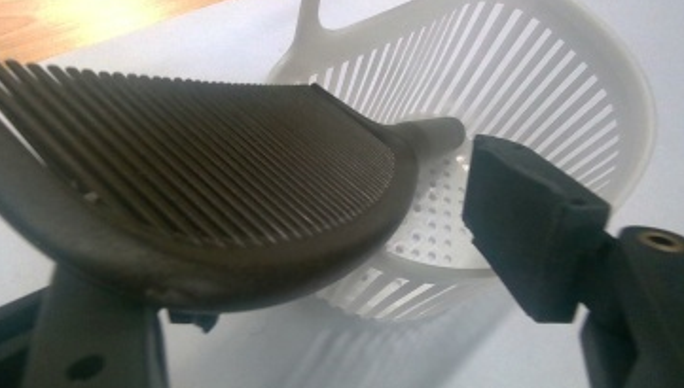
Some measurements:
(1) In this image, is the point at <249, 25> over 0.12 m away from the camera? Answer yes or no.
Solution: Yes
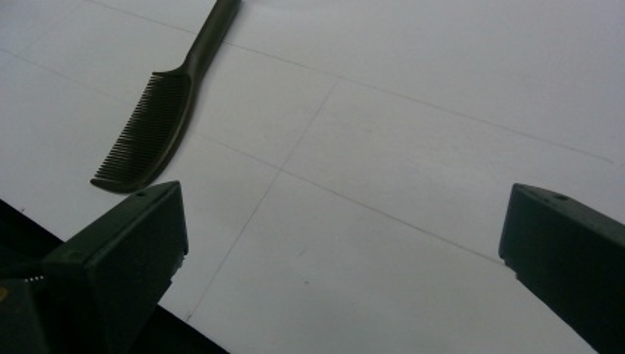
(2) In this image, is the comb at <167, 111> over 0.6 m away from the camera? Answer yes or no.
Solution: No
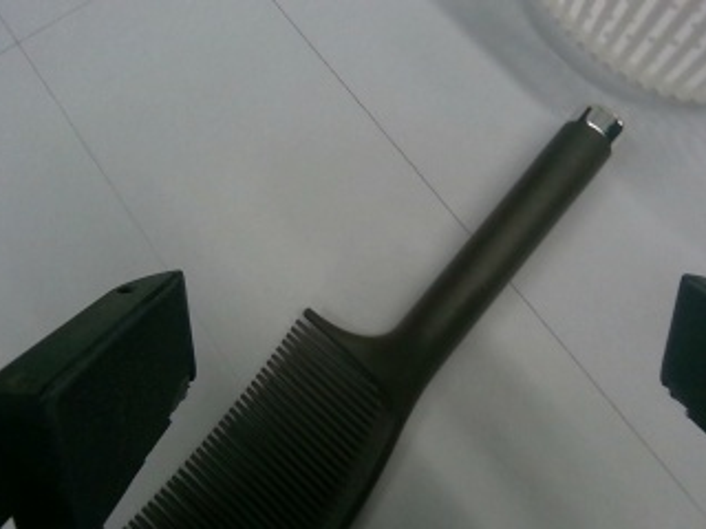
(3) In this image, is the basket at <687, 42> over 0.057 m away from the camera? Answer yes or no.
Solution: Yes
